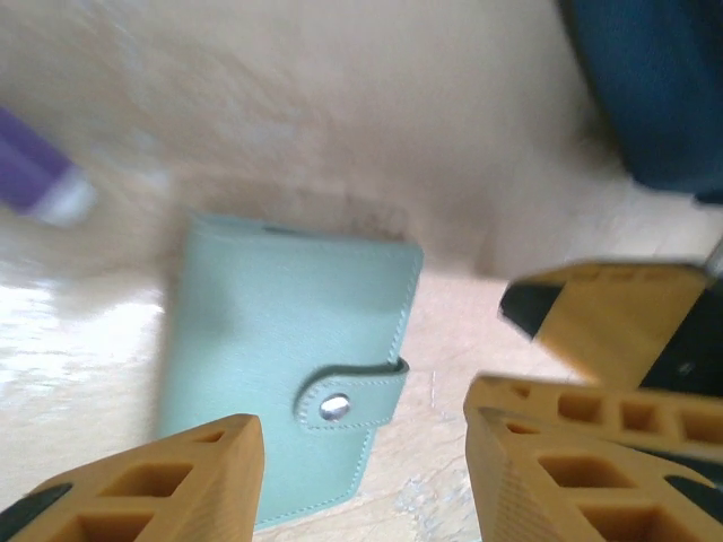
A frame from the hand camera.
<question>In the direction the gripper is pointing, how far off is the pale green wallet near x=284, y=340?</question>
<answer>About 0.035 metres</answer>
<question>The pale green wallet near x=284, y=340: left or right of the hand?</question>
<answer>Left</answer>
